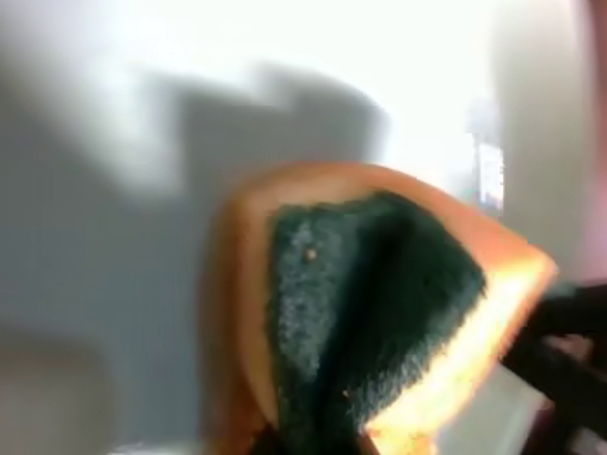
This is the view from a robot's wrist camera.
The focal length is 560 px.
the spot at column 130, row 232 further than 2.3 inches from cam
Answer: Yes
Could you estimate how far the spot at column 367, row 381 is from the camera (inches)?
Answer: Roughly 3.3 inches
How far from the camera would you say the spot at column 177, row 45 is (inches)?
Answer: Roughly 3.7 inches
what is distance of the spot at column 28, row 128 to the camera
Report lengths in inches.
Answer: Roughly 3.2 inches
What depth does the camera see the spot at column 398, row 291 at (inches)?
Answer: Roughly 3.6 inches
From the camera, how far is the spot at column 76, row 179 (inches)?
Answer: Roughly 3.4 inches
